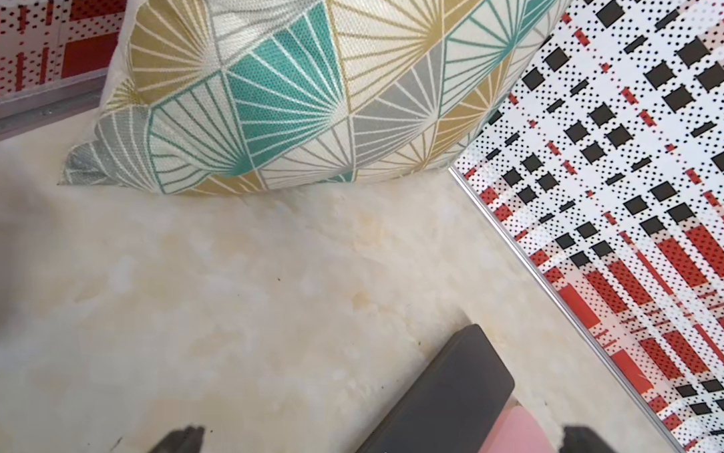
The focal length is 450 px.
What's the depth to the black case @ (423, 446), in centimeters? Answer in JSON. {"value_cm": 34.9}
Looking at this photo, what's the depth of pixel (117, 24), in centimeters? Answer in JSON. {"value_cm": 37.3}
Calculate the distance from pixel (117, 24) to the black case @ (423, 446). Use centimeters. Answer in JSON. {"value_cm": 40.1}
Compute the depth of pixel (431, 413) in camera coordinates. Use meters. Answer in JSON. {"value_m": 0.366}
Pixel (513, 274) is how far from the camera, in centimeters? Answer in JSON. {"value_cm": 55.3}
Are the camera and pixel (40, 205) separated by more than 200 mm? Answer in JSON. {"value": true}
